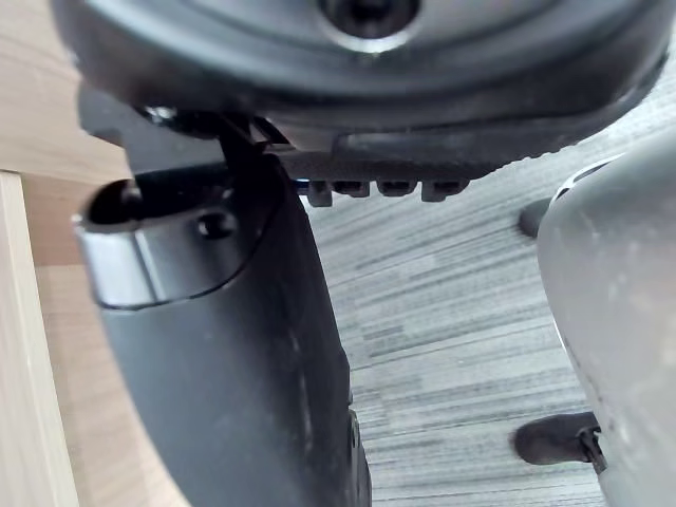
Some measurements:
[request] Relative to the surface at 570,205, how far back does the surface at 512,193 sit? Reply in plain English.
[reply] From the viewpoint, the surface at 512,193 is farther than the surface at 570,205 by approximately 501mm.
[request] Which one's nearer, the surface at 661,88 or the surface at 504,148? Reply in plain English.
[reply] Between the surface at 661,88 and the surface at 504,148, the lens is nearest to the surface at 504,148.
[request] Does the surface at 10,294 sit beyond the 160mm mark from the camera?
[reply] yes
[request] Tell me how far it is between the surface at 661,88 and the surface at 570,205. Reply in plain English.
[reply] Measured point to point, the surface at 661,88 and the surface at 570,205 are 668mm apart.
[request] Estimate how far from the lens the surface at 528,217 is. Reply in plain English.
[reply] The surface at 528,217 has a depth from the camera of 568mm.
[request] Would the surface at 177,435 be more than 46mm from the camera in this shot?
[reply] yes
